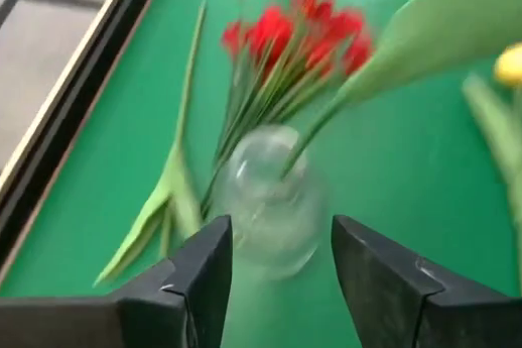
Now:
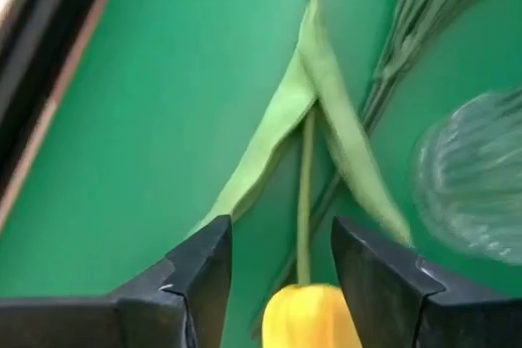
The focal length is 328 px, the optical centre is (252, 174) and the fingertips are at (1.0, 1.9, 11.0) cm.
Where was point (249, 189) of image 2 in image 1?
[130, 244]
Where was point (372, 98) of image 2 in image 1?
[209, 191]
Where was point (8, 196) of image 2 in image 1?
[18, 240]
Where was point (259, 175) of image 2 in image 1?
[136, 236]
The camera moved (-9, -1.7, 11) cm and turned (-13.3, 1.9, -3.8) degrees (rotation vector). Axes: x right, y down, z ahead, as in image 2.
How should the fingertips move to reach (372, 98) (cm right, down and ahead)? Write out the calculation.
In image 1: (209, 191)
Lens distortion: small
Without the rotation = (209, 191) rotated by (13.3, -1.9, 3.8) degrees = (199, 111)
Shift in x = 199 - 372 = -173 px
Pixels from centre = 199 - 252 = -53 px
Depth = (focal length * move right - pixels from centre * move ahead) / shift = (328 * (-9) - (-53) * 11) / (-173) = (-2952 - (-583)) / (-173) = -2369 / (-173) = 13.7 cm
Right of the camera = (x - centre x) * depth / focal length = (372 - 252) * 13.7 / 328 = 5.0 cm
Down from the camera = (y - centre y) * depth / focal length = (98 - 174) * 13.7 / 328 = -3.2 cm
Offset = (right, down, depth) - fingertips = (5.0, -3.2, 13.7) - (1.0, 1.9, 11.0) = (4.0, -5.1, 2.7) cm
If I closed now, would that point be between the fingertips? no
